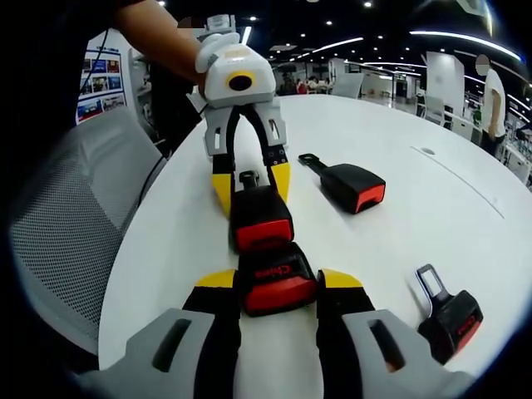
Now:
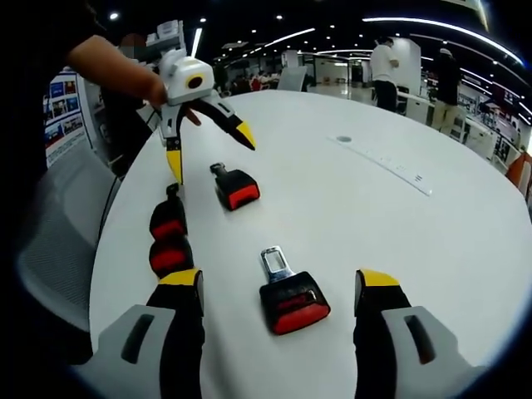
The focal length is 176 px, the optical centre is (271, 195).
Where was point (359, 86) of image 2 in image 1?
[403, 102]
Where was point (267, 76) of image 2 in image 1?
[315, 82]
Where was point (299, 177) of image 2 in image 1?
[410, 184]
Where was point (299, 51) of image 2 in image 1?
[346, 61]
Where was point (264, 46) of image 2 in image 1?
[312, 52]
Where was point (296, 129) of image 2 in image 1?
[377, 134]
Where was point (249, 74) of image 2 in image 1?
[296, 79]
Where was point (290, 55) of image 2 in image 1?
[337, 63]
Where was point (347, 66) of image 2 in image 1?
[391, 79]
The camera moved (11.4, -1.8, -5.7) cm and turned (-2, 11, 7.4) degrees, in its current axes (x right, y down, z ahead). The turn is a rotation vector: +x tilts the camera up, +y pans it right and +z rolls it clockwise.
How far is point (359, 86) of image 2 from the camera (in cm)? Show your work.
Same point in image 1: (403, 102)
Lens distortion: too large to triangulate
Depth by eye: about 438.2 cm
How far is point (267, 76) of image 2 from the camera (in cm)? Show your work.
Same point in image 1: (315, 82)
Lens distortion: too large to triangulate
Depth by eye: about 401.6 cm
